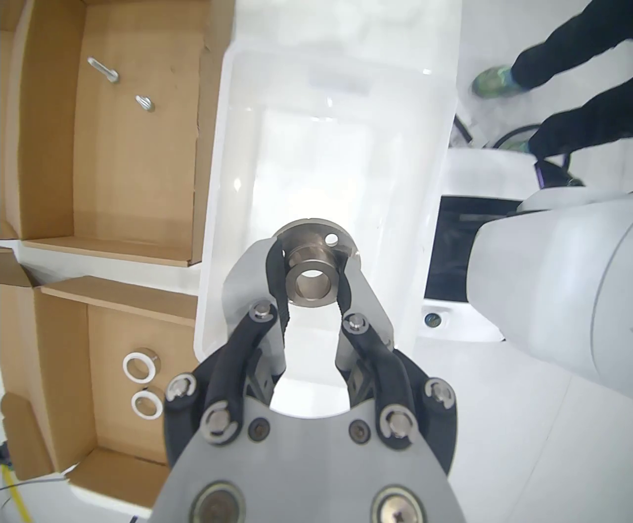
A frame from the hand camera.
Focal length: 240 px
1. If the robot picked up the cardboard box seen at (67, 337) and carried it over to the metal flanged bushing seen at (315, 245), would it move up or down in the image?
up
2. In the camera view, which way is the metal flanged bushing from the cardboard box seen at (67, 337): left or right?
right
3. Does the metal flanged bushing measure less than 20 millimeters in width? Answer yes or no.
no
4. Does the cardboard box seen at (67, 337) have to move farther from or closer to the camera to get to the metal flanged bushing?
closer
